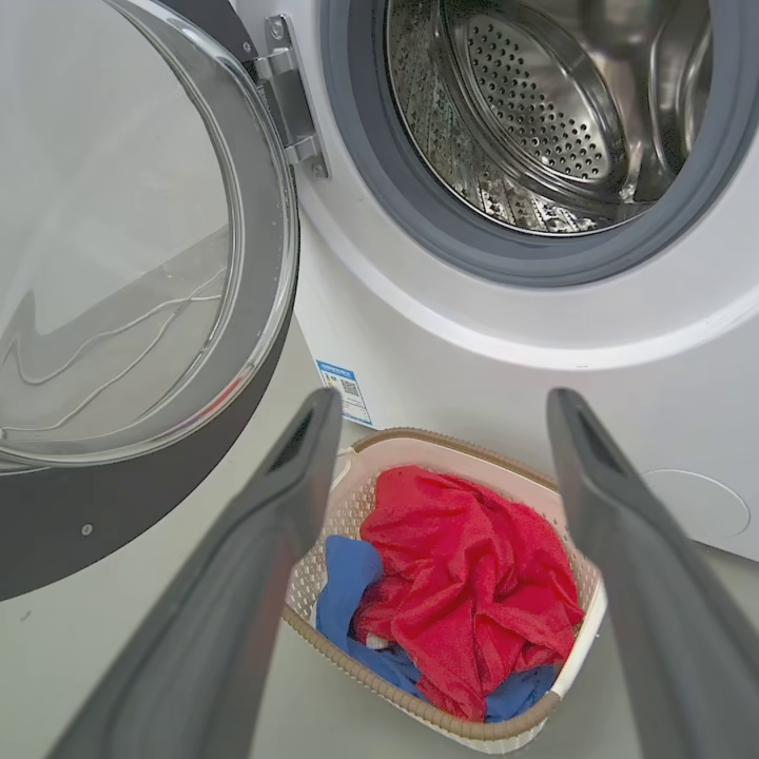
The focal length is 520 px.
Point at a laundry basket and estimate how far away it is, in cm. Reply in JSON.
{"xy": [399, 446], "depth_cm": 59.3}
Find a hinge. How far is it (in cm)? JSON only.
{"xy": [276, 64], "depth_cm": 44.7}
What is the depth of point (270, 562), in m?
0.08
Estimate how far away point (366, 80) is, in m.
0.46
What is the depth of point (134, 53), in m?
0.36
